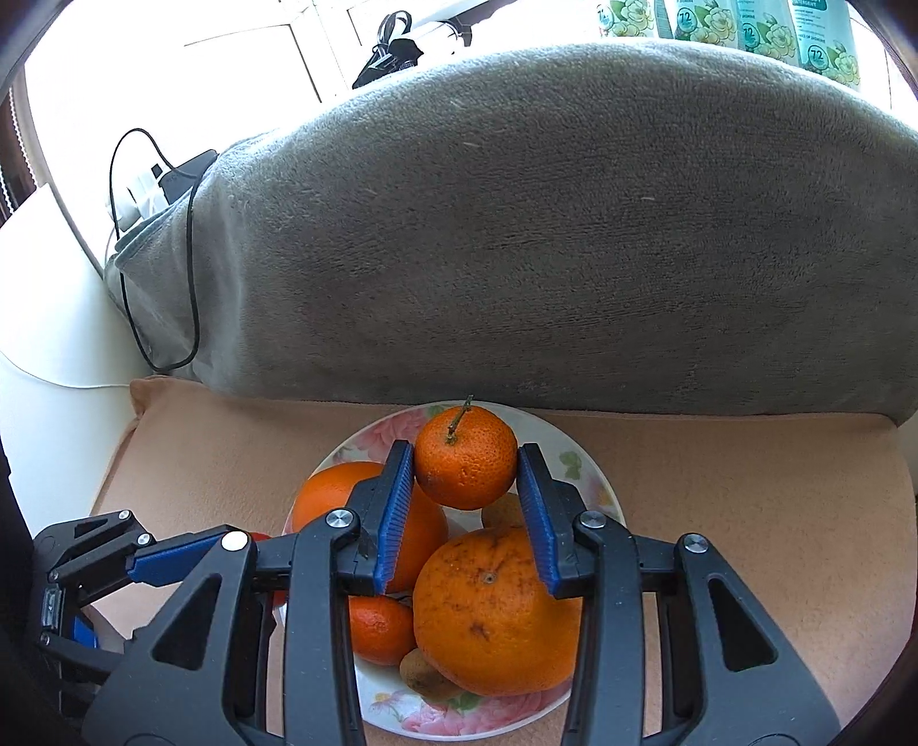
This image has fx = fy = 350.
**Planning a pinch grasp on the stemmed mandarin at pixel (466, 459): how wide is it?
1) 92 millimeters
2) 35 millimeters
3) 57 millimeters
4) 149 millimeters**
2) 35 millimeters

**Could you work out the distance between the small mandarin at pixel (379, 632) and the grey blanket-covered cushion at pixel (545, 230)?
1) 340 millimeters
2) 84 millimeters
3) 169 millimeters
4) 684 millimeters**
3) 169 millimeters

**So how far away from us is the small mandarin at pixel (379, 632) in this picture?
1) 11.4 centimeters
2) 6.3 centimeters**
1) 11.4 centimeters

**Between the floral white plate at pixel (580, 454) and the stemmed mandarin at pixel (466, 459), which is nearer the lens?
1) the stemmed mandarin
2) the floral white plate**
1) the stemmed mandarin

